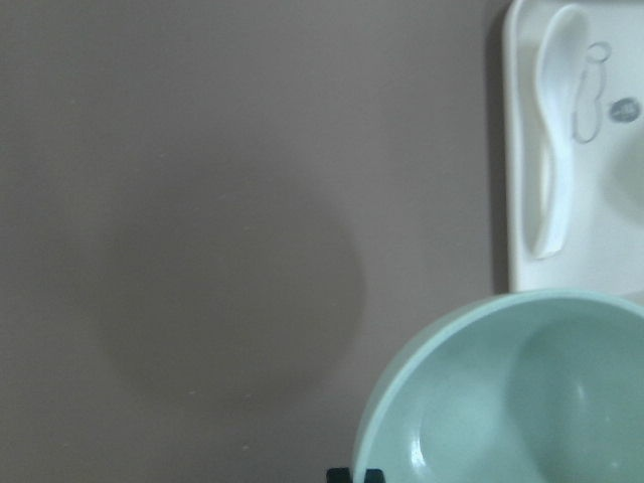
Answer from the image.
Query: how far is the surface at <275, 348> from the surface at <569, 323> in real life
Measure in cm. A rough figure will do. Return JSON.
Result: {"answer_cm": 15}
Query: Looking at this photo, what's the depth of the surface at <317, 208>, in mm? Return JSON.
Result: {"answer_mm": 258}
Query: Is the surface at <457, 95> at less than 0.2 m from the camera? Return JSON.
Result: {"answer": false}
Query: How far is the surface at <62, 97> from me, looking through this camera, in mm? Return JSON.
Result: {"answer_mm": 214}
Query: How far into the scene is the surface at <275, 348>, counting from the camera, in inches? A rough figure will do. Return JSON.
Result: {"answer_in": 10}
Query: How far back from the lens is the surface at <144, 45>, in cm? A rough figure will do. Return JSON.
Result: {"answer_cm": 22}
